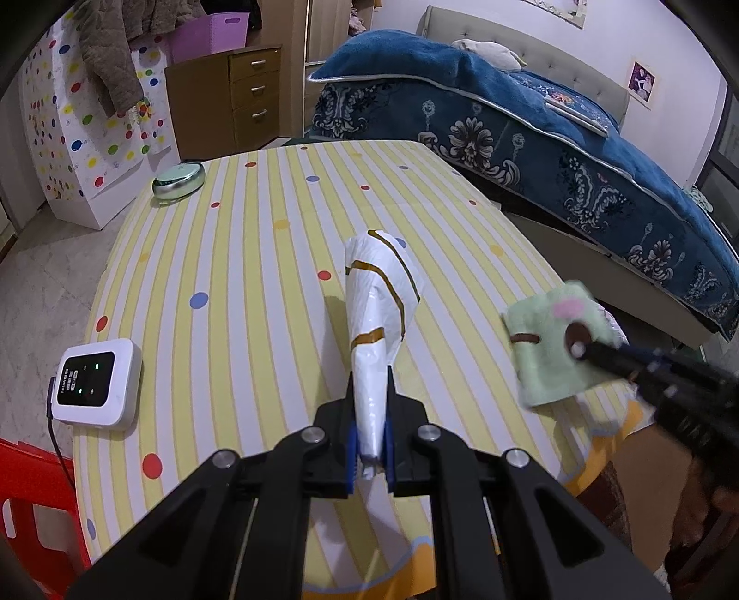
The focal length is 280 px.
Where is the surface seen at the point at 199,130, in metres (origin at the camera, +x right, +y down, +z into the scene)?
(-0.843, -0.904, 1.017)

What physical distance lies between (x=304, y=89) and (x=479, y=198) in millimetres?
1401

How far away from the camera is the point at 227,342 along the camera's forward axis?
0.162 metres

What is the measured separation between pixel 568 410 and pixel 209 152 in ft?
5.282

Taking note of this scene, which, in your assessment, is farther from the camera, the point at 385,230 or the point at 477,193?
the point at 477,193

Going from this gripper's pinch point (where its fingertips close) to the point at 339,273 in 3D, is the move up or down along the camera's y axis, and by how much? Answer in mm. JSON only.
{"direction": "up", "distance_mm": 63}

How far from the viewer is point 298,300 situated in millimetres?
187

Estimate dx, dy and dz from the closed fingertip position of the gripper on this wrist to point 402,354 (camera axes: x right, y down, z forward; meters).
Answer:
(0.021, -0.009, 0.041)

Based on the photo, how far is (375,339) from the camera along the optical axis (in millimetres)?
104

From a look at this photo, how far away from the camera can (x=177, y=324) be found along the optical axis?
0.540ft

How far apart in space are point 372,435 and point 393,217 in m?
0.217

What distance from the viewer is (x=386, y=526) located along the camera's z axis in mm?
111

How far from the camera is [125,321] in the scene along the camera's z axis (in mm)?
159

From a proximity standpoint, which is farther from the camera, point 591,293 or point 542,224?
point 591,293

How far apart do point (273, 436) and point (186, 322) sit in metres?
0.100

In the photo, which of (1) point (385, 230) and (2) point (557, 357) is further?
(1) point (385, 230)

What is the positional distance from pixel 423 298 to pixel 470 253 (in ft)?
0.252

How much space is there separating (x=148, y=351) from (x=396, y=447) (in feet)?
0.569

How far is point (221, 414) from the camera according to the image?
0.135 m

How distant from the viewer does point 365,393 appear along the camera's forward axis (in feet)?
0.297

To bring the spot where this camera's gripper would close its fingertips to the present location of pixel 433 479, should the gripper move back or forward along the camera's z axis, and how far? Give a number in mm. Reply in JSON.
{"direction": "back", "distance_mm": 68}

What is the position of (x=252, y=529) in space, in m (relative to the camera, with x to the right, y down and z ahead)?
(-0.023, 0.043, 0.041)

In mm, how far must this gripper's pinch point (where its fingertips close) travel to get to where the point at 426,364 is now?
52

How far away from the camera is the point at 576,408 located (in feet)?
0.513

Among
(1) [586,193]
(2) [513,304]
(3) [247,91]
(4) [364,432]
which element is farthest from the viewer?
(3) [247,91]

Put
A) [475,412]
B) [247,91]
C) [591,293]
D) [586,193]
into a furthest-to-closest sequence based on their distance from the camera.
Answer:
[247,91], [591,293], [586,193], [475,412]

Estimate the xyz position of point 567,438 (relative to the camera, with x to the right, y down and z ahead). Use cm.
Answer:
(13.3, 8.5, 14.3)
